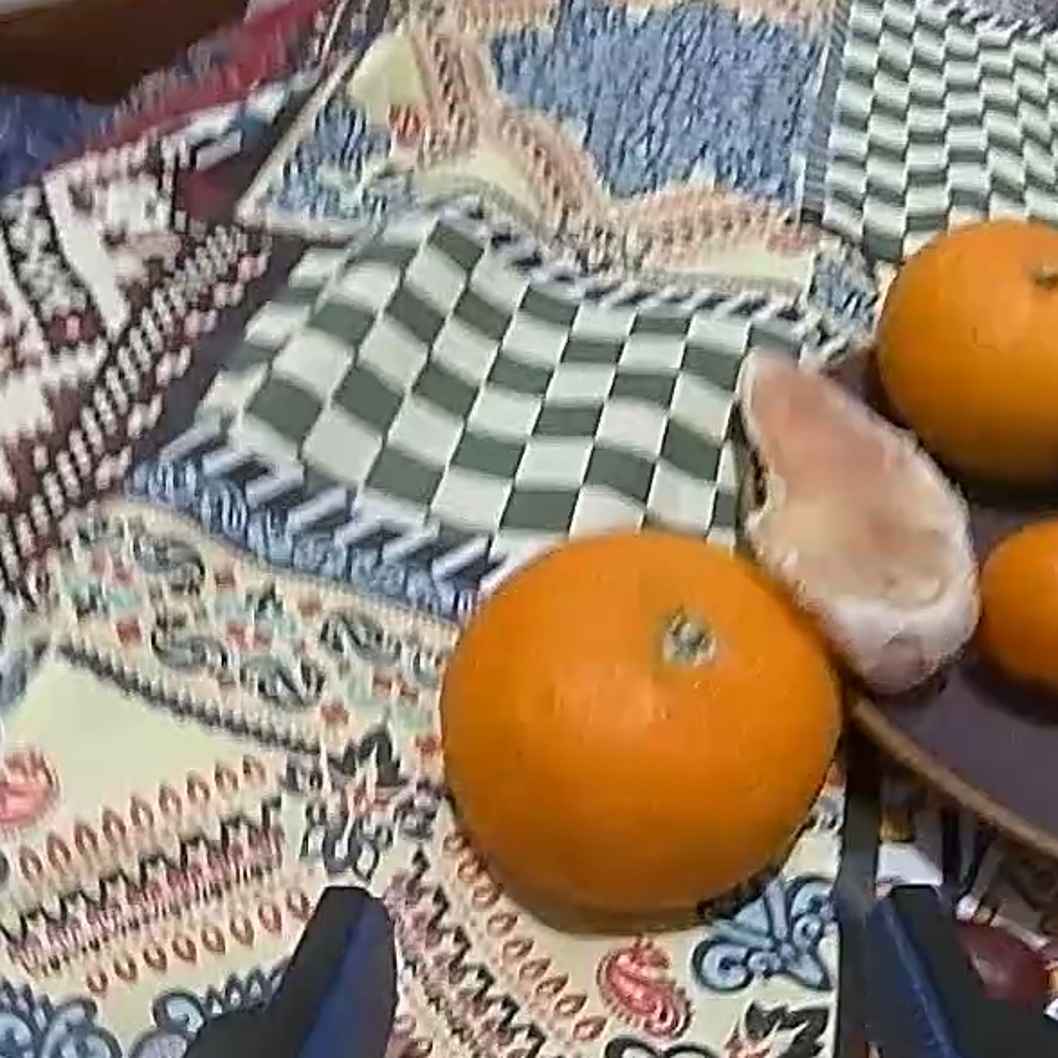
If only the left half of the picture were kept, would the part of the patchwork patterned cloth seen at 17,646 be cropped out? Answer: no
Imagine looking back at the camera from the far side of the scene. Would the orange seen at 637,702 be on your right or left compared to the peeled pomelo segment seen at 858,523? Answer: right
If the hand sits mid-frame, which side of it, left or right, has less room to spare because of the peeled pomelo segment? Answer: right
Using the usual image convention with the origin at the top-left corner, which has a smaller row index: the orange seen at 637,702 or the peeled pomelo segment? Answer: the peeled pomelo segment
